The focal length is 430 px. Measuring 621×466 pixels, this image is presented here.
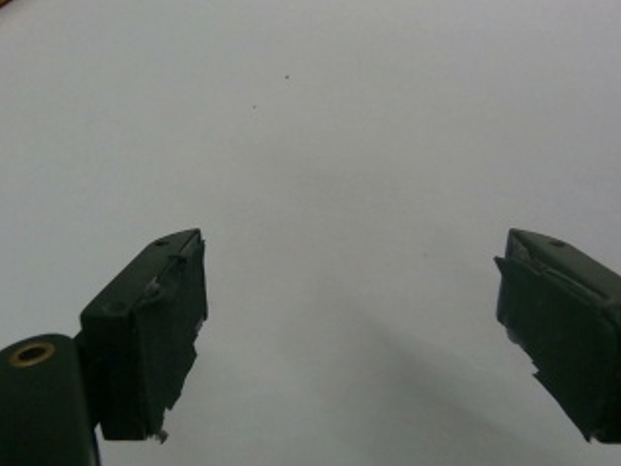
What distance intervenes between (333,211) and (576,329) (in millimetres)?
98

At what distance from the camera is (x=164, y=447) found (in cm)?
11.5

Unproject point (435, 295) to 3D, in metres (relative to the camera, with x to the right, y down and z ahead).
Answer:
(0.041, 0.021, 0.142)

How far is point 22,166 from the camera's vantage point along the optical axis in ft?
0.555

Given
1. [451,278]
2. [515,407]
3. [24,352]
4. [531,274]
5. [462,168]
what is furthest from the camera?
[462,168]

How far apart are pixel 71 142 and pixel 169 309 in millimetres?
134

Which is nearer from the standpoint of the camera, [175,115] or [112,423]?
[112,423]

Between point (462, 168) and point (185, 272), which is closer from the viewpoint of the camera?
point (185, 272)

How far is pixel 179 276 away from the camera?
0.080 m

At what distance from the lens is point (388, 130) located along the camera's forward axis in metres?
0.184

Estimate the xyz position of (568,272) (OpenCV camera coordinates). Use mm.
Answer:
(47, 7, 76)

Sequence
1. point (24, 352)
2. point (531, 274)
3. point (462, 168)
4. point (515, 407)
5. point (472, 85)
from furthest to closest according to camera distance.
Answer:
point (472, 85), point (462, 168), point (515, 407), point (531, 274), point (24, 352)

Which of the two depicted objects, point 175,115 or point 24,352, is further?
point 175,115

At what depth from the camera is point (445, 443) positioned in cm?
11.7

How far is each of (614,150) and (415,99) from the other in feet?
0.291

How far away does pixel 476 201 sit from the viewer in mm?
164

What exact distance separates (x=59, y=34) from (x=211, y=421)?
20.7cm

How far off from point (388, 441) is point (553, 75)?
0.192m

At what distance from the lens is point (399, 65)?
209mm

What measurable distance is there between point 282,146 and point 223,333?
0.267 feet

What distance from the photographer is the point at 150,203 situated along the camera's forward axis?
0.524 ft

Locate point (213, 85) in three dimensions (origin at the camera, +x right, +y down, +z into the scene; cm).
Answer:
(-4.5, -6.8, 19.7)

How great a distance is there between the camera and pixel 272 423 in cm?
11.9
